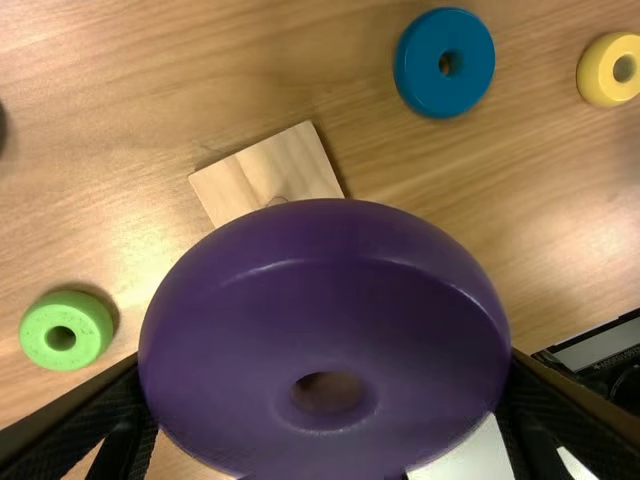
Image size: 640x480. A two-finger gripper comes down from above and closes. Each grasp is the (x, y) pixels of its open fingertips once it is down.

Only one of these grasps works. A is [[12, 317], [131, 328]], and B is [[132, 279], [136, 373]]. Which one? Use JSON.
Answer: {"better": "A", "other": "misses"}

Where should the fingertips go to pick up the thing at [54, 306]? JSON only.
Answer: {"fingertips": [[21, 290], [120, 355]]}

